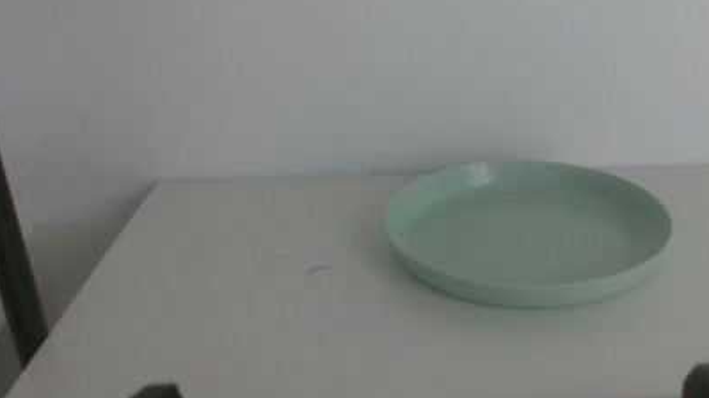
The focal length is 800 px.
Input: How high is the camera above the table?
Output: 0.250 meters
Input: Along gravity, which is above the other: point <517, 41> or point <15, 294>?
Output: point <517, 41>
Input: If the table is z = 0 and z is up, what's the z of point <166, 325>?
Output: 0.000 meters
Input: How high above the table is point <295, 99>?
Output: 0.066 meters
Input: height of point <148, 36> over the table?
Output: 0.118 meters
